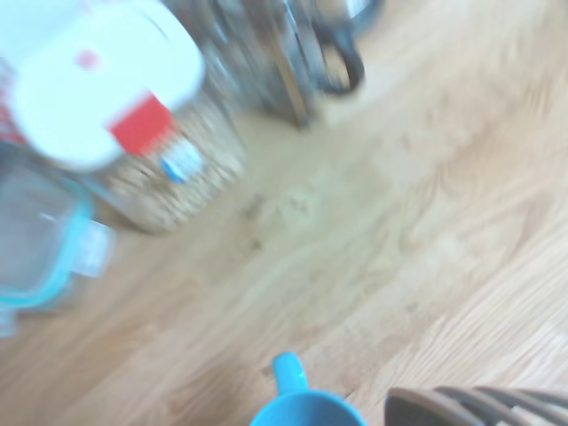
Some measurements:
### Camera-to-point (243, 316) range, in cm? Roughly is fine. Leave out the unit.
50

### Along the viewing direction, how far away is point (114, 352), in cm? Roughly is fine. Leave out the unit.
52

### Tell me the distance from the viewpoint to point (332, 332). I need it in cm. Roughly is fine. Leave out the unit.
47

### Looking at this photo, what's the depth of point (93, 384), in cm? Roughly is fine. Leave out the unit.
52

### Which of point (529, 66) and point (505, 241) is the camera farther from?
point (529, 66)

